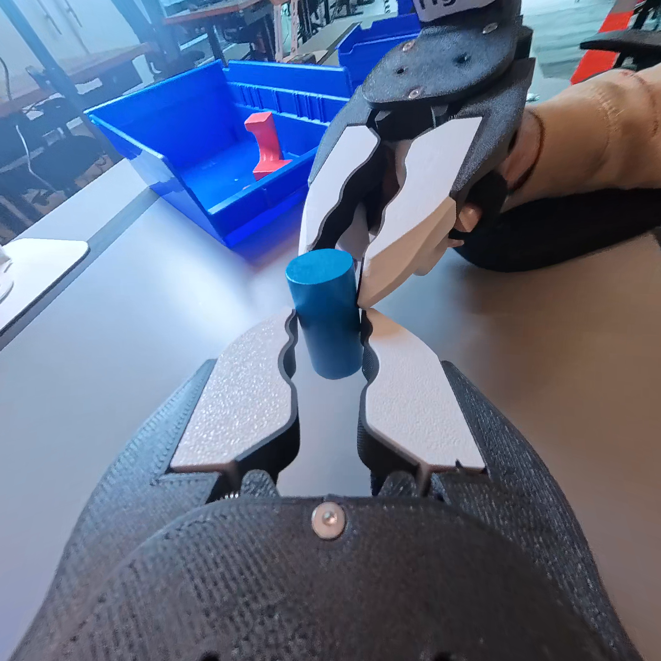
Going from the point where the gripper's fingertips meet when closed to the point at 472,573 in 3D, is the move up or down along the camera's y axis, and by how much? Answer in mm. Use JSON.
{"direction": "down", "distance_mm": 47}

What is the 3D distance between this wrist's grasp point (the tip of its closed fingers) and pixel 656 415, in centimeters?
19.0

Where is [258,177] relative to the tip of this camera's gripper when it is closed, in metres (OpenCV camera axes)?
(-0.098, -0.199, 0.233)

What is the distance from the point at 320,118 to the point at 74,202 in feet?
1.397

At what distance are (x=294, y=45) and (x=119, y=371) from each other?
1253 millimetres

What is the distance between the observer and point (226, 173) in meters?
0.421

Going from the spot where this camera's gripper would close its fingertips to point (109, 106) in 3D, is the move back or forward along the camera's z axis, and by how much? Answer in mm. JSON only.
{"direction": "forward", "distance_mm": 227}

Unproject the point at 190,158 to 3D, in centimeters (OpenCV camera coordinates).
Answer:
(-23.2, -28.6, 46.1)

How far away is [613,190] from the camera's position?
23.5 centimetres

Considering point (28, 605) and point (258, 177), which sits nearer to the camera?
point (28, 605)

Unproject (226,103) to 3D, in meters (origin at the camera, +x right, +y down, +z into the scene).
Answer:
(-0.171, -0.373, 0.455)

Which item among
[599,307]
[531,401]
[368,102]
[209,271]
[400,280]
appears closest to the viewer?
[400,280]

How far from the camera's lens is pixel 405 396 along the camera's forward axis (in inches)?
3.15

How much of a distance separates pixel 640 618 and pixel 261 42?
5151 mm

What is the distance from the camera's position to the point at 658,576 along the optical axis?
0.393 ft

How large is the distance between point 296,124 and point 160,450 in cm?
44.0

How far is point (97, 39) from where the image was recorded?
146.19 inches

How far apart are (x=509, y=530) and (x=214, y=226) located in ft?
0.960

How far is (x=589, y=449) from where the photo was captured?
0.150m

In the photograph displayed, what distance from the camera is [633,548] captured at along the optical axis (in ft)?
0.413

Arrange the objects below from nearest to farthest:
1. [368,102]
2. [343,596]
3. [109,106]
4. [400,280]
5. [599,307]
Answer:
[343,596], [400,280], [368,102], [599,307], [109,106]

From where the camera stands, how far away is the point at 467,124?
0.389ft

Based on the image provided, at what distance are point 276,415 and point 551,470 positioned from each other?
160mm

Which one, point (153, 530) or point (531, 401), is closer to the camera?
point (153, 530)

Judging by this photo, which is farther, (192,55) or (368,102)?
(192,55)

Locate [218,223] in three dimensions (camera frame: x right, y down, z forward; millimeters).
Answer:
(-108, -103, 267)

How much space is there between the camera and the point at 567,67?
223.7 centimetres
